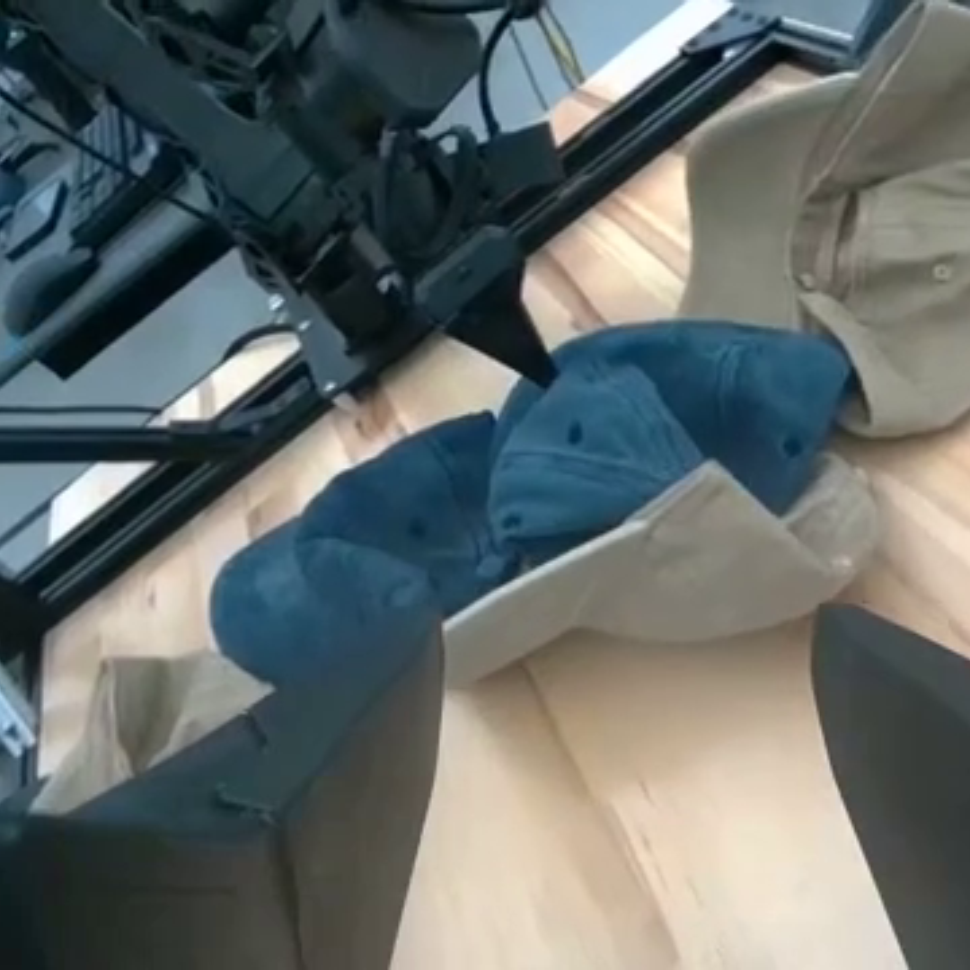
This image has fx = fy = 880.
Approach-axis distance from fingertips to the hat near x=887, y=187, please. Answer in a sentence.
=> The axial distance from the jaws to the hat near x=887, y=187 is 34.5cm.
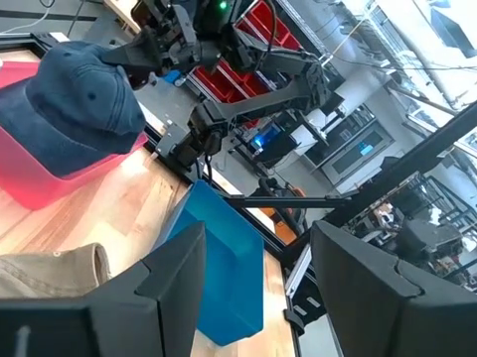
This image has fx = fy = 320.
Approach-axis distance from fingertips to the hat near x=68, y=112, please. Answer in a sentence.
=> The axial distance from the jaws to the hat near x=68, y=112 is 31.5cm.
